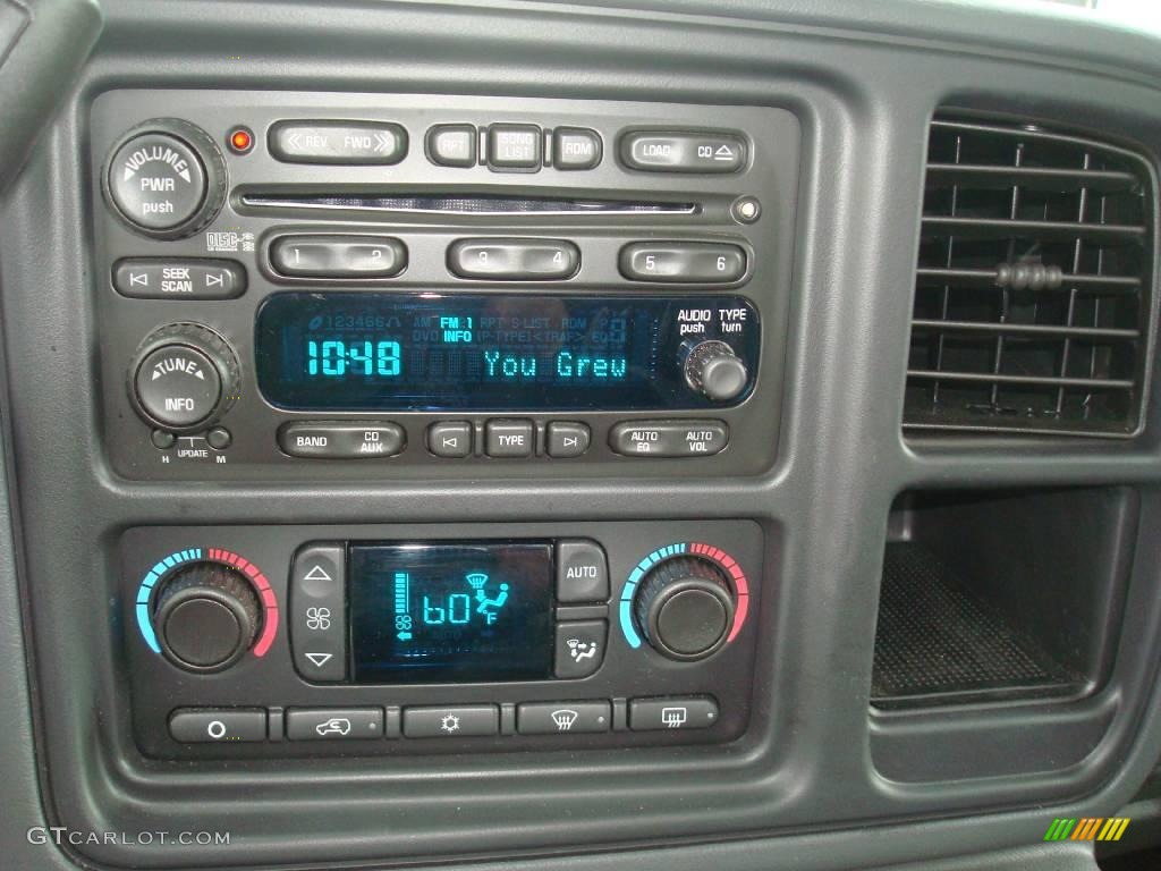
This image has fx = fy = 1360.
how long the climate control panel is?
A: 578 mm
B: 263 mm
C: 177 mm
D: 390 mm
C
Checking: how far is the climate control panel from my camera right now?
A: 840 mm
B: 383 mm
B
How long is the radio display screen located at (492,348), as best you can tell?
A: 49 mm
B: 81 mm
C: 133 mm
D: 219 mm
C
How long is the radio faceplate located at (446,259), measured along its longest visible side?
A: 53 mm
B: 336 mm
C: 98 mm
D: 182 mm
D
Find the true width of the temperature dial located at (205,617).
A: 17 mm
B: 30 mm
B
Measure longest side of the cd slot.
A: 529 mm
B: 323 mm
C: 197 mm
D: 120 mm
D
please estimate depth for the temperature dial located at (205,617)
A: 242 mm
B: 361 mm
B
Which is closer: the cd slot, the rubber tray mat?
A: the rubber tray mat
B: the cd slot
B
